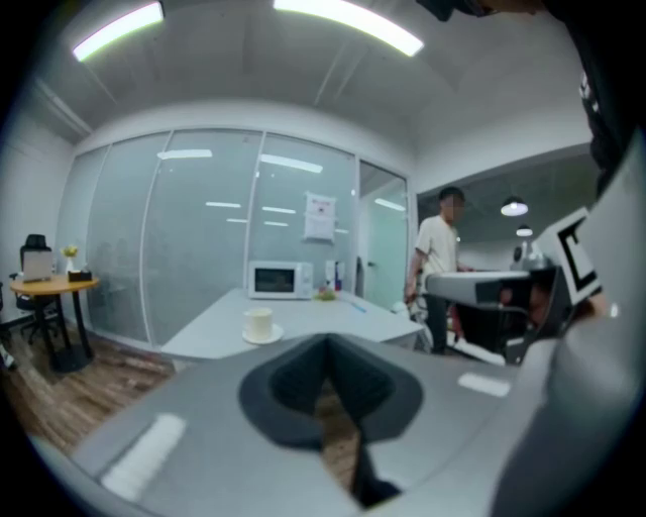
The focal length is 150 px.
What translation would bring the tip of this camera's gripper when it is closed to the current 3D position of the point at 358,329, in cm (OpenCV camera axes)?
(13.6, 23.4, 47.1)

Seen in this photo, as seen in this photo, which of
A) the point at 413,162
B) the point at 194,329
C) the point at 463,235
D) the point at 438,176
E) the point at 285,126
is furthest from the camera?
the point at 463,235

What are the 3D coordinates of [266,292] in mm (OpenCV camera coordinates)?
(-365, 213, 936)

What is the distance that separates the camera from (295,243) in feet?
4.564

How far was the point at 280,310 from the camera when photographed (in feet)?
2.518

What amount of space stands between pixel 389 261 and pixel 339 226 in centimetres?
97.9

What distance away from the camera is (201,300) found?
1.104m

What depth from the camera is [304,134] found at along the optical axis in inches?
54.88

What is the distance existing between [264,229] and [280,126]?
116.9 cm

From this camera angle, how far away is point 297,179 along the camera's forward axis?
1.385 metres

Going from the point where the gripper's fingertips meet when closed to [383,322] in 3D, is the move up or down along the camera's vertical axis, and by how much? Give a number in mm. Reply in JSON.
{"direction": "down", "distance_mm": 239}

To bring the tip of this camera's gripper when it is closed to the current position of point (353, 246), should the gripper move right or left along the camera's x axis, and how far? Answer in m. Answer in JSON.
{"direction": "right", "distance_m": 0.307}

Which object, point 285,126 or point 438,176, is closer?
point 285,126

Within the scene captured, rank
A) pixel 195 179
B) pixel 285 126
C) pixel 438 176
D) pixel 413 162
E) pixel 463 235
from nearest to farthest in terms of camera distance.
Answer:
pixel 195 179 < pixel 285 126 < pixel 438 176 < pixel 413 162 < pixel 463 235

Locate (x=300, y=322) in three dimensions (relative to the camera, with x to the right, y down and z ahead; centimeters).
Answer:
(-10.3, 27.9, 63.8)

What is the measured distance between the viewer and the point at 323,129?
146.8 centimetres

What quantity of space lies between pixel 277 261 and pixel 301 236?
0.318 metres

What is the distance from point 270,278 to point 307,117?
1.850 metres

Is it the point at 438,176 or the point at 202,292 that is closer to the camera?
the point at 202,292

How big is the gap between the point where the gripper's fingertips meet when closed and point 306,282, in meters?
0.885

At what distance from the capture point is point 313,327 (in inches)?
23.28

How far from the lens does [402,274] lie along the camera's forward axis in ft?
6.376

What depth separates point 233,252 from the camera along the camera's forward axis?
120.4cm

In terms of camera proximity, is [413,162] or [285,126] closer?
[285,126]

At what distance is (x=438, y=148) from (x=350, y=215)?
1.711 m

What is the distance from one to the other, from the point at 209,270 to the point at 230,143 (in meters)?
1.231

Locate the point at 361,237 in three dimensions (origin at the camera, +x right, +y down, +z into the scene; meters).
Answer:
(0.471, -0.267, 1.835)
